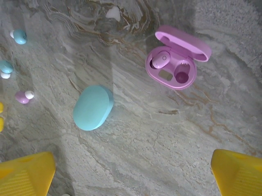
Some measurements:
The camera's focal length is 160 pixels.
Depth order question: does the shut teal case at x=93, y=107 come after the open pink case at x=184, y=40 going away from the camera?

yes

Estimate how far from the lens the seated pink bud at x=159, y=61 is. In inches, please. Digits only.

7

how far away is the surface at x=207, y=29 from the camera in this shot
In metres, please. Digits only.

0.19

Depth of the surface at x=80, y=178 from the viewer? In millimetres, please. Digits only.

228

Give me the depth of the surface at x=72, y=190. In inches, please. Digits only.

9

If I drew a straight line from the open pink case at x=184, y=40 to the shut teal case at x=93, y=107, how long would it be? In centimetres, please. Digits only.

12

